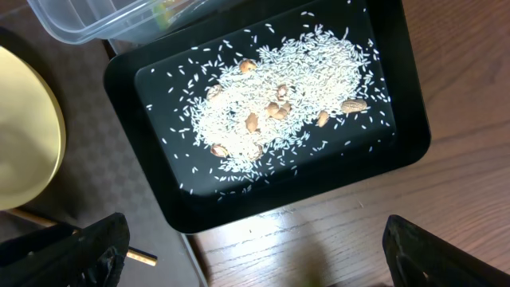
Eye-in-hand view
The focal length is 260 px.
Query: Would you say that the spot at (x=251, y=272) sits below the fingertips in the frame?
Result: yes
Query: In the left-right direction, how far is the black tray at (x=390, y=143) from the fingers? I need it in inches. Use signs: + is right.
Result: +5.9
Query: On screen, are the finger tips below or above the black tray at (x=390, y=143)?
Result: below
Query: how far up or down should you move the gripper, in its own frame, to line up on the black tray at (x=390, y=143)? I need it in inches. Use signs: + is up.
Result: -1.9
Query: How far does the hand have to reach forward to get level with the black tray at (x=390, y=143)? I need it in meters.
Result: 0.186
